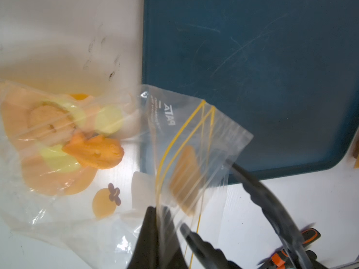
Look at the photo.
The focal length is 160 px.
left or right of the gripper, the cookies at 92,151?
Answer:
left
Checking: how far is the cookies at 92,151 from my camera right now in m? Number only.
Answer:
0.162
